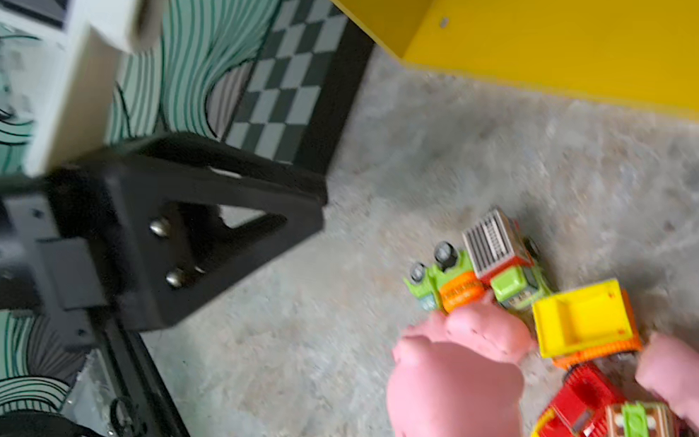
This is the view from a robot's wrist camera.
farther from camera: the point at (627, 143) or the point at (20, 375)?
point at (20, 375)

How do the point at (106, 356) and the point at (184, 389) compare, which is closer to the camera?
point at (184, 389)

Give the depth of the point at (488, 392) relative to the camera. I need it in millimetres.
89

Estimate depth: the point at (49, 373). I need it in millimetres.
679

How long would a straight line from the point at (184, 389) to the point at (106, 356) be in millimetres?
188

Give me the depth of the point at (693, 414). I need it in millimetres.
159

How far is the point at (693, 414) located from the point at (627, 143) in millimetres?
135

